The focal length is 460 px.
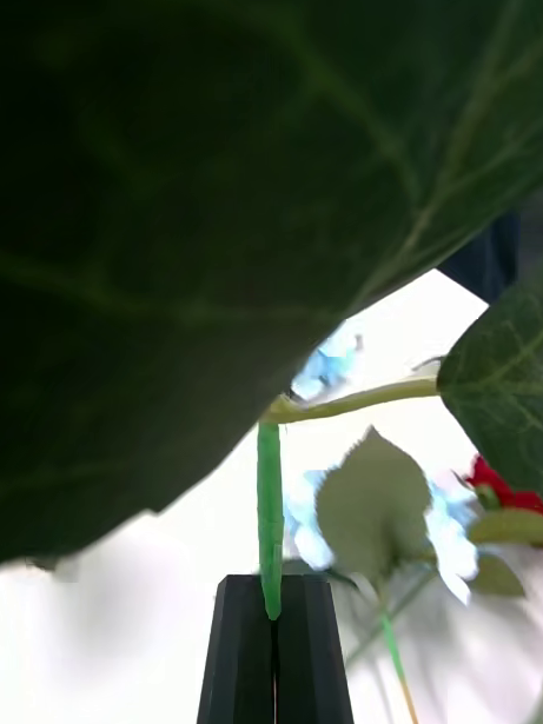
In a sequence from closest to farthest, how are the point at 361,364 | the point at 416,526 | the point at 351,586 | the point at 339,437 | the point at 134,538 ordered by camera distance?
the point at 416,526, the point at 351,586, the point at 134,538, the point at 339,437, the point at 361,364

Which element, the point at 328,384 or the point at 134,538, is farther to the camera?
the point at 328,384

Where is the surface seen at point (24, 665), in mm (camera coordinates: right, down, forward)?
(-203, 249, 374)

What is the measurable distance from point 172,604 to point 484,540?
0.847 ft

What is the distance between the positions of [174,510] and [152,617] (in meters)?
0.104

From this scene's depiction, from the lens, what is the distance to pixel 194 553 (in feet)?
1.402

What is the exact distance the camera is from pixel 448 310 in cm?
65.3

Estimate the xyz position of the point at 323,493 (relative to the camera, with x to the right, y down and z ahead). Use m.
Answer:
(0.037, 0.095, 0.334)

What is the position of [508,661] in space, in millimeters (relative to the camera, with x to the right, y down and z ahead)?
(165, 209, 323)

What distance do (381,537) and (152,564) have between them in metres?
0.218

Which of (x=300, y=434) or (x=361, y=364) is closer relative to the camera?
(x=300, y=434)

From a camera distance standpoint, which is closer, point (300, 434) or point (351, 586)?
point (351, 586)

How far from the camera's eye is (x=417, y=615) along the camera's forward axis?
0.356 metres

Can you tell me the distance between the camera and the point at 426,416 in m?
0.509

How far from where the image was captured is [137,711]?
1.103 ft

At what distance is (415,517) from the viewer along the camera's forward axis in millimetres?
329

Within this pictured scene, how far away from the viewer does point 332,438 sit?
1.666 ft

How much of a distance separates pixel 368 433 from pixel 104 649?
0.280 meters

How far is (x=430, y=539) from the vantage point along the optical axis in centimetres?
32.7

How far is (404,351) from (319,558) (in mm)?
335

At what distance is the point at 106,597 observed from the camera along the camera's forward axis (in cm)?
40.8

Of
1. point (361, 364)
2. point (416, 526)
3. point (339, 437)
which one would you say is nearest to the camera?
point (416, 526)

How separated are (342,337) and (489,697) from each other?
0.347m
